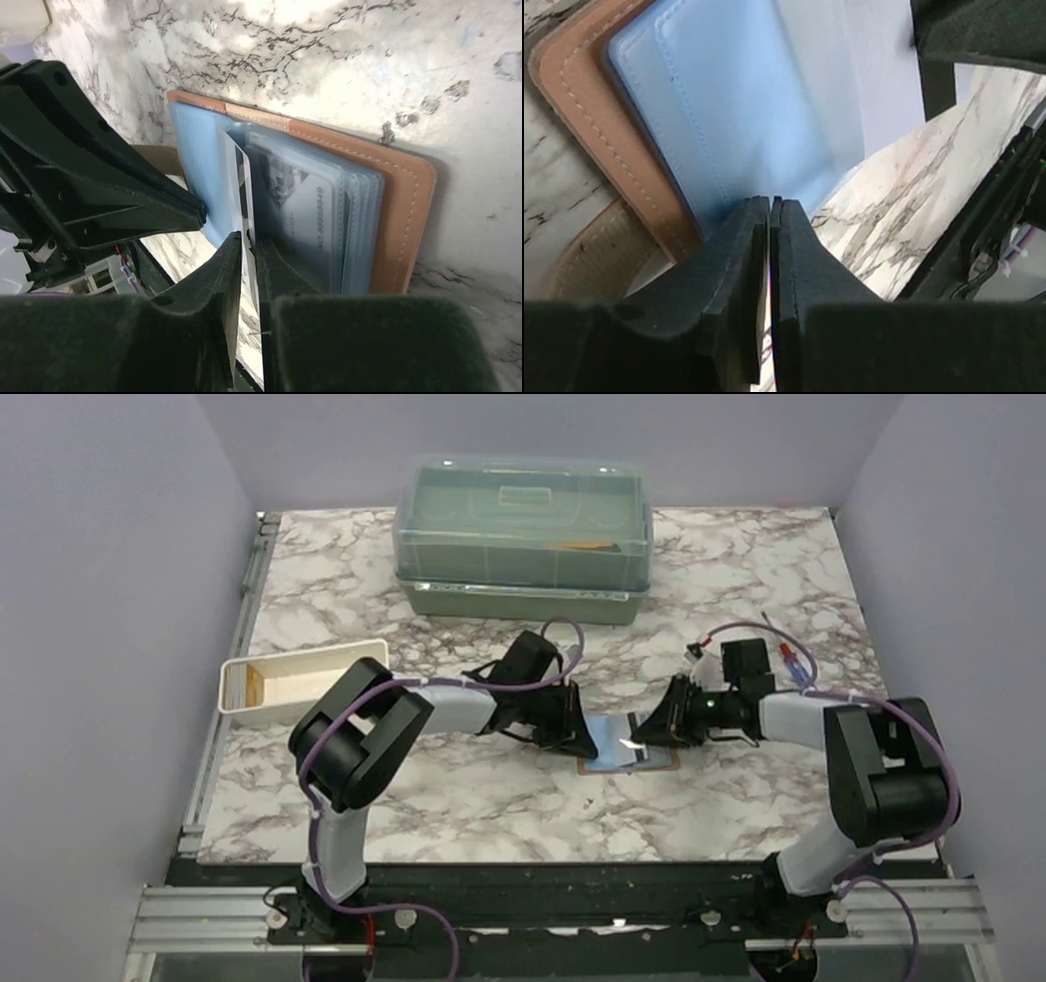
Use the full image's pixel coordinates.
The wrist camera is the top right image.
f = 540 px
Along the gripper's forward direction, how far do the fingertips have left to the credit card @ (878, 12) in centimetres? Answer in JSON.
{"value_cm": 4.0}
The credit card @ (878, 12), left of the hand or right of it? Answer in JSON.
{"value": "right"}
